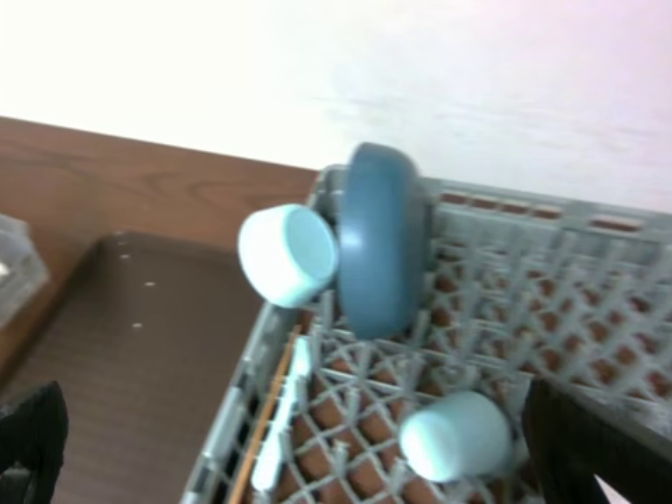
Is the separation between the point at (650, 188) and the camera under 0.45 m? no
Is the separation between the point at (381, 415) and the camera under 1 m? yes
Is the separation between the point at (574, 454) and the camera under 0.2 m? yes
